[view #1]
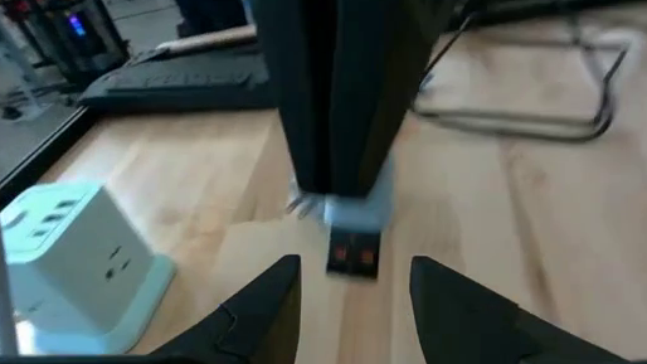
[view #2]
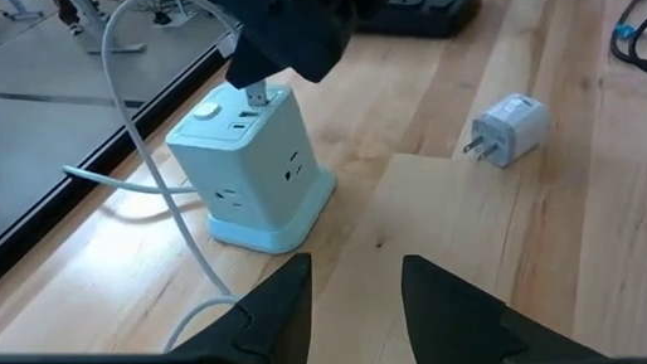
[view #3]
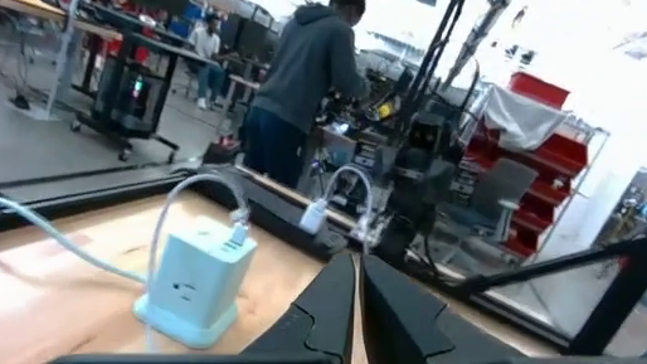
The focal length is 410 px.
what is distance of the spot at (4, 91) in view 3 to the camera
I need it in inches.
about 150.8 inches
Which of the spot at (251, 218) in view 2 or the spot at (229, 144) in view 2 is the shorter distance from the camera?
the spot at (229, 144) in view 2
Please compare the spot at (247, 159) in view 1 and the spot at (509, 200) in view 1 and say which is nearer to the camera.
the spot at (509, 200) in view 1
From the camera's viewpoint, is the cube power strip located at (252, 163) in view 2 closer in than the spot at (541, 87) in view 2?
yes
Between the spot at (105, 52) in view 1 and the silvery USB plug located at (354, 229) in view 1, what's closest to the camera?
the silvery USB plug located at (354, 229) in view 1
